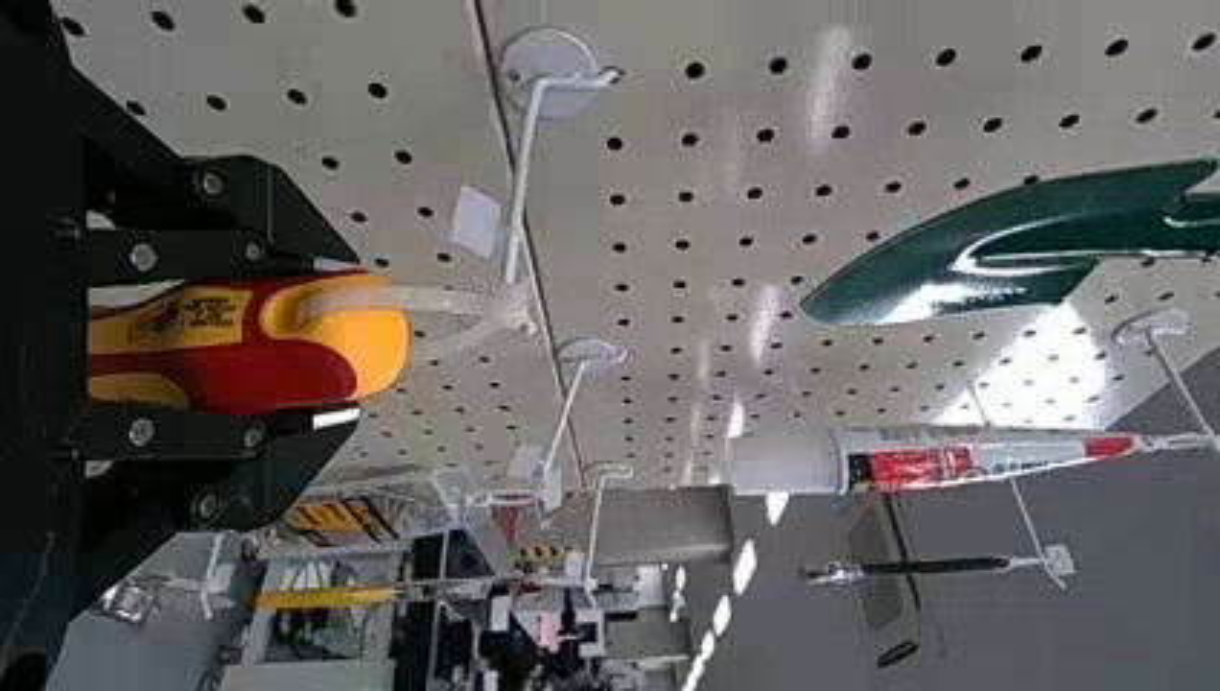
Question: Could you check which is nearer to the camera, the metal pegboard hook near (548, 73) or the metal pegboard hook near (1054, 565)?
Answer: the metal pegboard hook near (548, 73)

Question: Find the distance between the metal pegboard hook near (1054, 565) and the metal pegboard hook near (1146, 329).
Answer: ~201 mm

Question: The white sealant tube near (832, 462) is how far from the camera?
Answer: ~307 mm

